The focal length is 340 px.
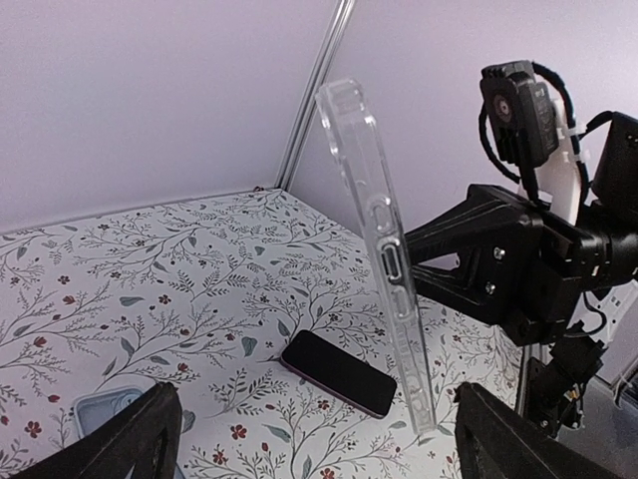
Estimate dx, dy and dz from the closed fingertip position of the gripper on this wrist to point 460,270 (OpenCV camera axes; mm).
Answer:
(85, -30, 94)

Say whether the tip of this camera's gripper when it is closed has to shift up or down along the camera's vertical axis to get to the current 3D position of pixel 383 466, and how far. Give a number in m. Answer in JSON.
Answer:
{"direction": "down", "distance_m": 0.189}

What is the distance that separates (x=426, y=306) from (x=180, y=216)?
48.9cm

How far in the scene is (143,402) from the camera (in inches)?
3.00

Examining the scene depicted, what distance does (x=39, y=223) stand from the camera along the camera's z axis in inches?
16.93

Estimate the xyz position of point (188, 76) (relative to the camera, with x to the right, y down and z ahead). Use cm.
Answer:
(-23.0, -28.6, 54.0)

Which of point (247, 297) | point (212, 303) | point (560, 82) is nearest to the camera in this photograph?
point (560, 82)

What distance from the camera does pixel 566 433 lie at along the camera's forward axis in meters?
0.382

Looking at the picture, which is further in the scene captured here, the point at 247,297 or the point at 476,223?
the point at 247,297

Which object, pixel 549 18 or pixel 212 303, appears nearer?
pixel 212 303

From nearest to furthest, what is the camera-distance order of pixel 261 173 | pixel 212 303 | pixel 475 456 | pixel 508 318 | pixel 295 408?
1. pixel 475 456
2. pixel 508 318
3. pixel 295 408
4. pixel 212 303
5. pixel 261 173

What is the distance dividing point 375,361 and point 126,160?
523 millimetres

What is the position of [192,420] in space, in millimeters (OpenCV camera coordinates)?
(-117, 177, 277)

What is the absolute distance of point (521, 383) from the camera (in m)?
0.477

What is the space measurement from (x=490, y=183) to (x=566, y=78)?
0.931 ft

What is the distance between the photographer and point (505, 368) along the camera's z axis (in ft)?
1.655

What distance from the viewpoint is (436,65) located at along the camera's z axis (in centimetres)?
65.7

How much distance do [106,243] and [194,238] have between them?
15.3 cm

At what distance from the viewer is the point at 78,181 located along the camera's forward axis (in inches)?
18.30

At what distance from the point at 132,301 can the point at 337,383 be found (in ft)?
0.887

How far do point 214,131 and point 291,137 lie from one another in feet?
0.861

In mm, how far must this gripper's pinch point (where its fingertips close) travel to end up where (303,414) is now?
273

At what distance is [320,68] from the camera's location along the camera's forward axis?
79.7cm

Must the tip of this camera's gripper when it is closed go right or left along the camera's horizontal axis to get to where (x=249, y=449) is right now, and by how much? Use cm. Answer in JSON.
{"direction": "left", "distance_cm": 6.3}

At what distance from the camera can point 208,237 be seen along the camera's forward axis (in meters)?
0.571

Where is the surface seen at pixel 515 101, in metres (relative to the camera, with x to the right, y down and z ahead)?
(0.095, -0.063, 0.133)

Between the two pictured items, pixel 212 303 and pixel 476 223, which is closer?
pixel 476 223
